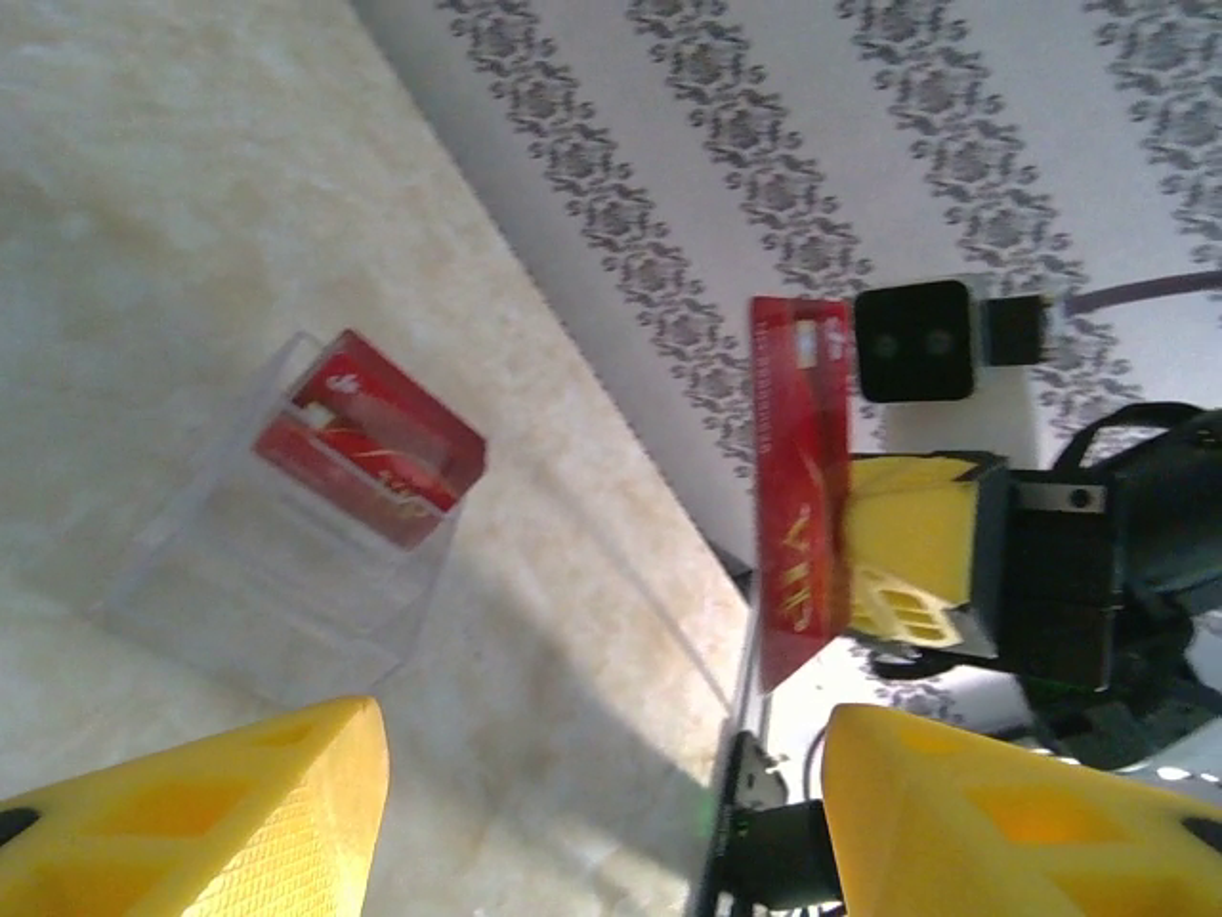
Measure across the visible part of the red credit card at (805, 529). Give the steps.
True size ≈ 8.3 cm
Edge pixels: (799, 301), (809, 658)
Size in the image = √((809 − 799)² + (658 − 301)²) = 357 px
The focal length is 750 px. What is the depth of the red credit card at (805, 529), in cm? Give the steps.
Distance from the camera = focal length × true size / size in the image = 750 × 8.3 / 357 = 17.4 cm
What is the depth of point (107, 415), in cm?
29.3
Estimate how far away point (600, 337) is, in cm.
72.4
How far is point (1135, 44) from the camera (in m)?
0.52
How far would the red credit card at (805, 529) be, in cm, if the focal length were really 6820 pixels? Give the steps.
Distance from the camera = focal length × true size / size in the image = 6820 × 8.3 / 357 = 158.6 cm
